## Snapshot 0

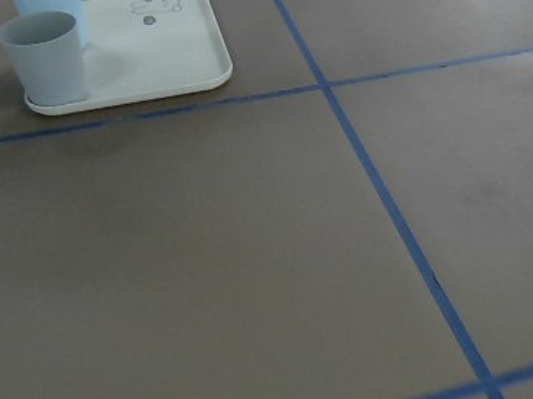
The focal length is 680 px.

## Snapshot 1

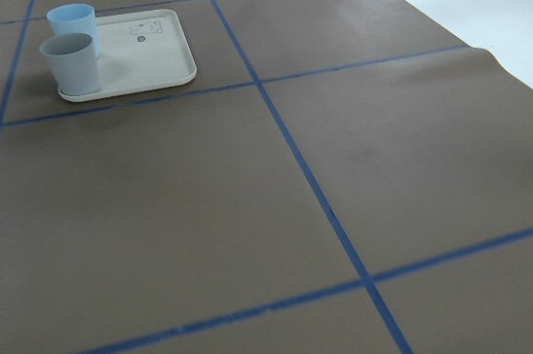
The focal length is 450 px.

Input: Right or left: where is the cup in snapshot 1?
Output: Left
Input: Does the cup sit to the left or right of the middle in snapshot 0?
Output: Left
